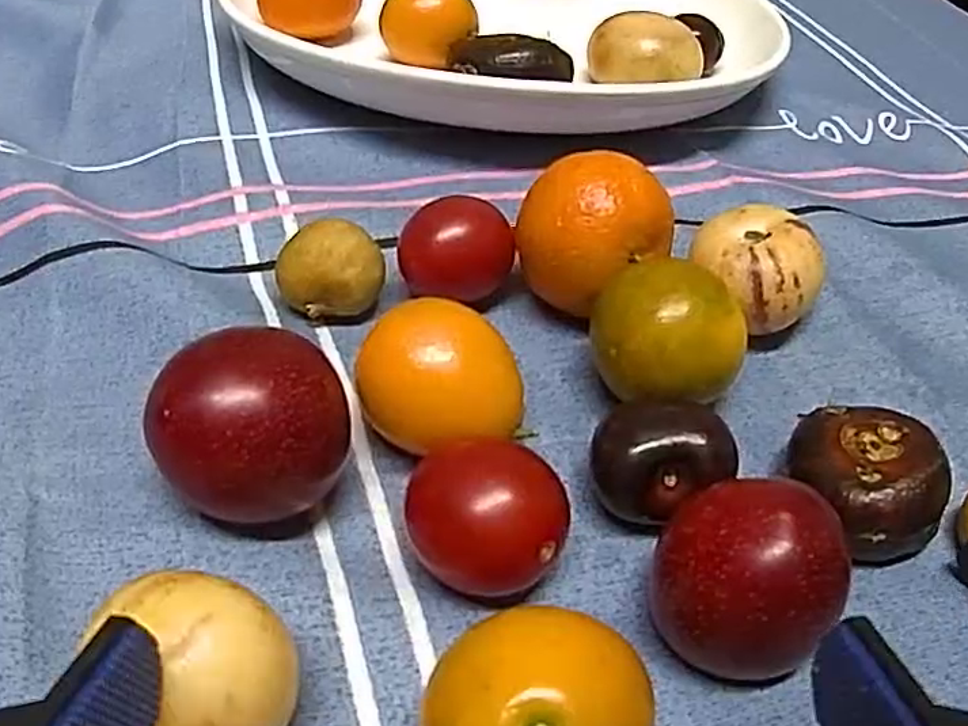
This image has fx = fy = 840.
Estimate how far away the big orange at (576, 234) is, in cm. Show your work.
Real size ≈ 4.4 cm
Endpoints: (524, 274), (655, 175)
Apparent size = √((655 - 524)² + (274 - 175)²) = 164 px
Distance from the camera = focal length × real size / apparent size = 840 × 4.4 / 164 = 22.5 cm
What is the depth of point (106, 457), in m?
0.18
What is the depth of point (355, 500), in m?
0.18
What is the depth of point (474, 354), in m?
0.18
